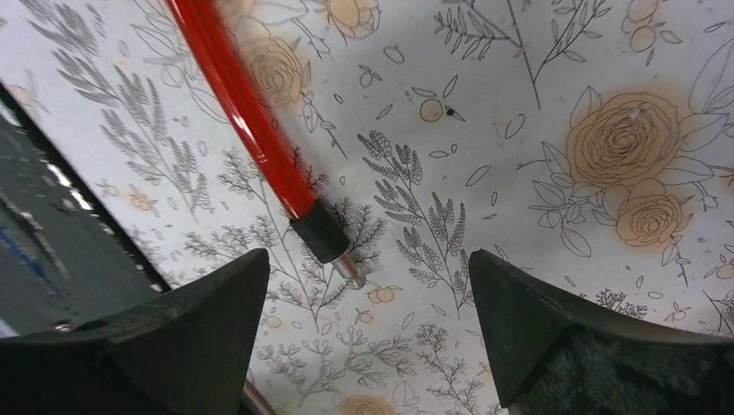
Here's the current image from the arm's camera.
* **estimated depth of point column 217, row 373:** 4.0 in
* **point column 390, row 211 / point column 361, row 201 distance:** 0.6 in
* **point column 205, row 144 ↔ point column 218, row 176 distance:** 0.6 in
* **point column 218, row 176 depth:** 6.8 in
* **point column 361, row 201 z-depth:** 6.8 in
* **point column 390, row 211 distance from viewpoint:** 6.8 in
